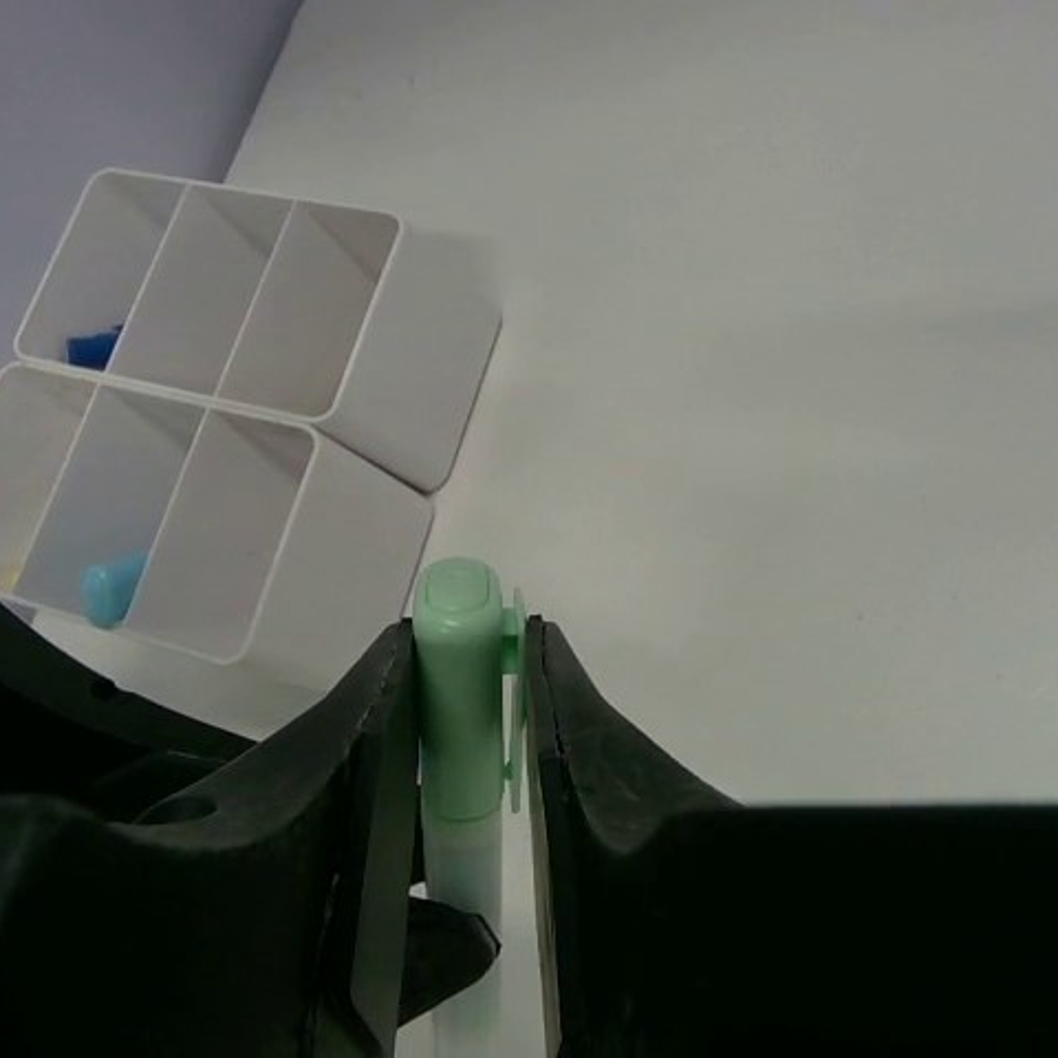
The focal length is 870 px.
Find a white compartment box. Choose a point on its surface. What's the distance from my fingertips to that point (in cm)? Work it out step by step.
Where the fingertips would meet: pixel (476, 648), depth ≈ 14.9 cm
White compartment box: pixel (342, 320), depth ≈ 38.3 cm
Ahead = object depth − fingertip depth = 38.3 − 14.9 = 23.4 cm
Right of the fingertips ≈ -6.7 cm
Down from the fingertips ≈ -11.4 cm
Distance = √(ahead² + right² + down²) = √(23.4² + (-6.7)² + (-11.4)²) = 26.9 cm
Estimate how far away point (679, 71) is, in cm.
38.2
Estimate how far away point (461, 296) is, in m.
0.37
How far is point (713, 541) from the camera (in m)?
0.29
